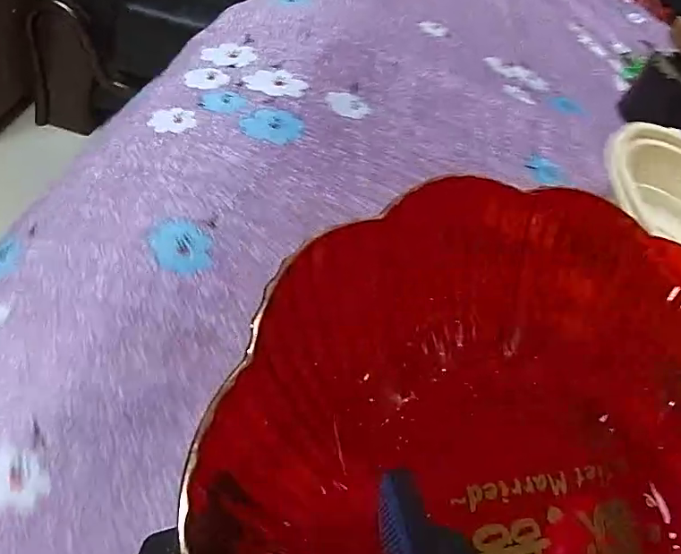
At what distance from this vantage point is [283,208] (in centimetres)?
19.2

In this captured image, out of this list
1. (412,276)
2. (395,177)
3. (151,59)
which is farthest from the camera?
(151,59)

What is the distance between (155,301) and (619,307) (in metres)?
0.146

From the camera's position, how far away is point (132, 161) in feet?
0.617

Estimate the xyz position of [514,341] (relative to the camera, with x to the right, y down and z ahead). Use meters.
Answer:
(0.051, 0.018, 0.156)

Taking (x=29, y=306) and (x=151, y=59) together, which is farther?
(x=151, y=59)

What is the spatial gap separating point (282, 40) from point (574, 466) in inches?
9.00

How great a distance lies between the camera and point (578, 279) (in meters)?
0.159

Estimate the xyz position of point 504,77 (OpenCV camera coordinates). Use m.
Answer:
(0.100, -0.123, 0.310)

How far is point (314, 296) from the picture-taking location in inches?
4.63

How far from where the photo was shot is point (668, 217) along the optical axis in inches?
10.36

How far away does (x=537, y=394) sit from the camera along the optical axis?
155 millimetres

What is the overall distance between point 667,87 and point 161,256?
0.342 m

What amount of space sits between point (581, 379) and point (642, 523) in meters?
0.051

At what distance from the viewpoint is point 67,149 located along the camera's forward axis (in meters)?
1.203

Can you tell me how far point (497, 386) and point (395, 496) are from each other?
0.209ft

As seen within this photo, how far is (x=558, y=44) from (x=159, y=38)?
0.847 m

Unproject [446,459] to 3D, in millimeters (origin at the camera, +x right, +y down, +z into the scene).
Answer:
(28, 46, 134)

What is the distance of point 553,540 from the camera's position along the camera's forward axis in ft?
0.417

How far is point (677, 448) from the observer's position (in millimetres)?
157

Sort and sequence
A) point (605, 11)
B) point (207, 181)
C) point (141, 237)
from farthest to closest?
point (605, 11), point (207, 181), point (141, 237)

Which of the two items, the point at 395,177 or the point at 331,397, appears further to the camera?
the point at 395,177

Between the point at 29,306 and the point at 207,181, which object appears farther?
the point at 207,181
